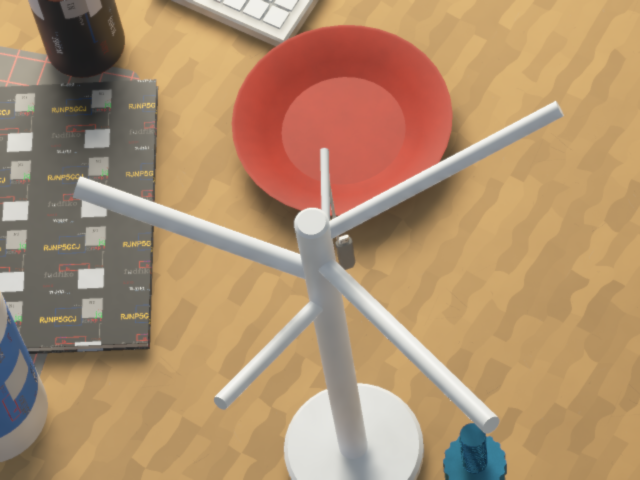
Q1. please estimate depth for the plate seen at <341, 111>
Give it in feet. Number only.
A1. 6.3

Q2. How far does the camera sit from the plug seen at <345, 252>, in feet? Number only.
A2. 5.7

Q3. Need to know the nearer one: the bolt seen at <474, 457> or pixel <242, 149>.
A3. bolt seen at <474, 457>

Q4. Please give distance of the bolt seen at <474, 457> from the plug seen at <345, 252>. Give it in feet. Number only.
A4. 1.1

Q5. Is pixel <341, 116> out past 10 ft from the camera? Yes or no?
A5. No.

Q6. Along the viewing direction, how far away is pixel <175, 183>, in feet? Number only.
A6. 6.2

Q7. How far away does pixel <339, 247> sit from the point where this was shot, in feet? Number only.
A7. 5.6

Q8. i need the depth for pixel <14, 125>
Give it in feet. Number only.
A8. 6.3

